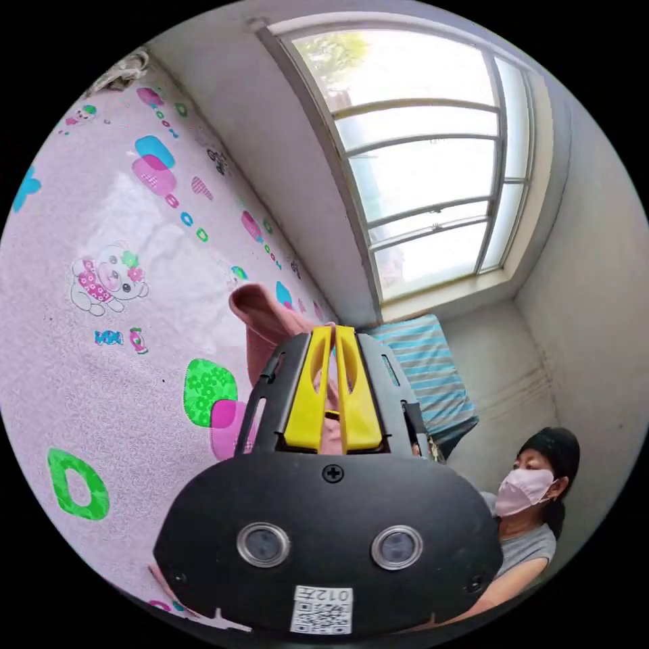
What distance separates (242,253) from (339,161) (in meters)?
0.753

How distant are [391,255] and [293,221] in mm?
1059

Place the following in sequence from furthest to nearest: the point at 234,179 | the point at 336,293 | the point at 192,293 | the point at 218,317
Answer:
1. the point at 336,293
2. the point at 234,179
3. the point at 218,317
4. the point at 192,293

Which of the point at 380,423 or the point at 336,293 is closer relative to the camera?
the point at 380,423

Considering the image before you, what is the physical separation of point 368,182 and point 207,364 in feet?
4.827

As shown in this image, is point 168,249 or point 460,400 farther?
point 460,400

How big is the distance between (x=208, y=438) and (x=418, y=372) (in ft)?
5.792

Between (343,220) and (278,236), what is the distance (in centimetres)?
42.7

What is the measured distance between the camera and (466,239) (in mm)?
1510

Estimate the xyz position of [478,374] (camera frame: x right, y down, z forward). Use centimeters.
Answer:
(193.3, 57.3, 190.0)

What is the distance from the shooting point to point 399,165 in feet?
3.167

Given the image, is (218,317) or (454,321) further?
(454,321)

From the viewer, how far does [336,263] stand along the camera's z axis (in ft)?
4.650

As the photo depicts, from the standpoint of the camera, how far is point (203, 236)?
0.418 metres

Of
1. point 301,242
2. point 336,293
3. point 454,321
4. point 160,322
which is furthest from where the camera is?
point 454,321

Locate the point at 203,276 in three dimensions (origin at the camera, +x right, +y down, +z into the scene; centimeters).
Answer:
(-29.5, -12.7, 39.3)

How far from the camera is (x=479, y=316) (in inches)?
85.26

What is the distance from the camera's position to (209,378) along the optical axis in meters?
0.327

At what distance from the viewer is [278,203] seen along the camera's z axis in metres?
0.929

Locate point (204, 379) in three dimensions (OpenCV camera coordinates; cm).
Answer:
(-23.4, 9.6, 31.5)

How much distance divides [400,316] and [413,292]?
36.1cm

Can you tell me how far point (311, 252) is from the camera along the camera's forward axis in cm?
128.9

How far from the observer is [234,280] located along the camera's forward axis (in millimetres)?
517
